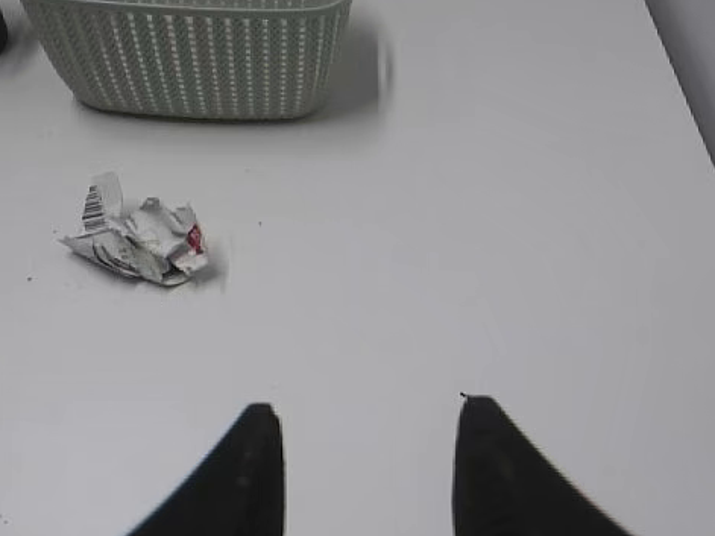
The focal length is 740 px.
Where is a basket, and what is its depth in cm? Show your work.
Position in the image: (188, 44)
Endpoints: (41, 44), (340, 44)
Apparent span = 340 - 41 = 299 px
True span ≈ 18.3 cm
Depth = focal length · true span / apparent span = 740 · 18.3 / 299 = 45.3 cm
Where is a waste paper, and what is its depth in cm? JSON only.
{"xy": [137, 239], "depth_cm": 40.8}
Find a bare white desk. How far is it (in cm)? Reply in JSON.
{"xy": [500, 211], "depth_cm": 47.1}
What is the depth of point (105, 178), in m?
0.444
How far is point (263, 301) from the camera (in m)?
0.415
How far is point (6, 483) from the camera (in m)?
0.343
